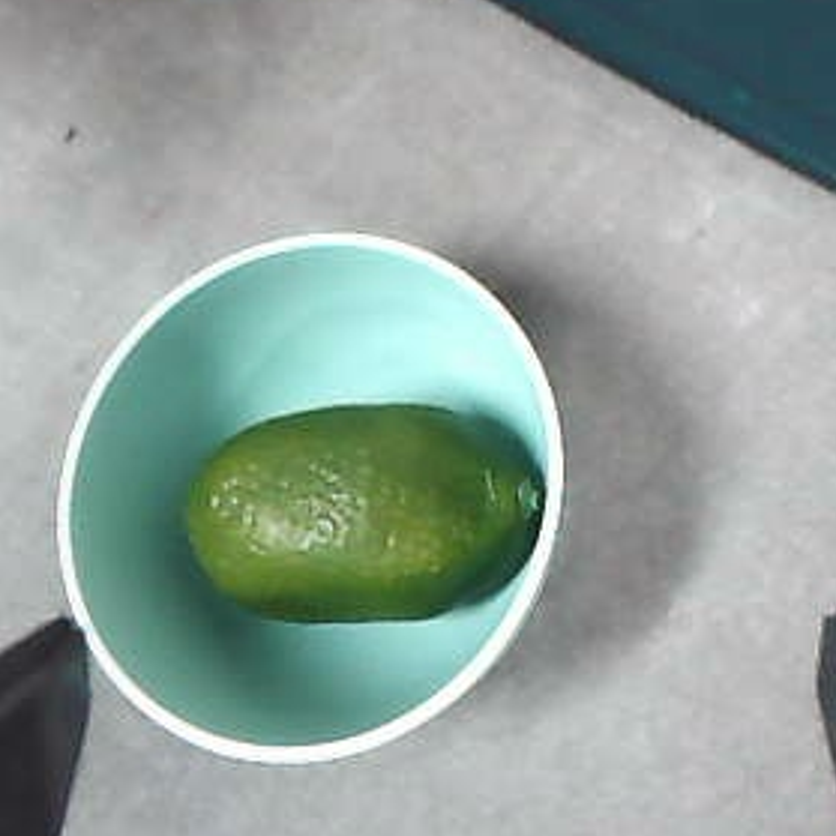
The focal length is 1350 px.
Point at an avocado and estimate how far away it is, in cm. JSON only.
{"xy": [364, 507], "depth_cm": 30.0}
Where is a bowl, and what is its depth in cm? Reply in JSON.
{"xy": [145, 432], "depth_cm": 33.2}
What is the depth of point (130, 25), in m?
0.429
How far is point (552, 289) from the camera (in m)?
0.363
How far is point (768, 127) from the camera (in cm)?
35.4
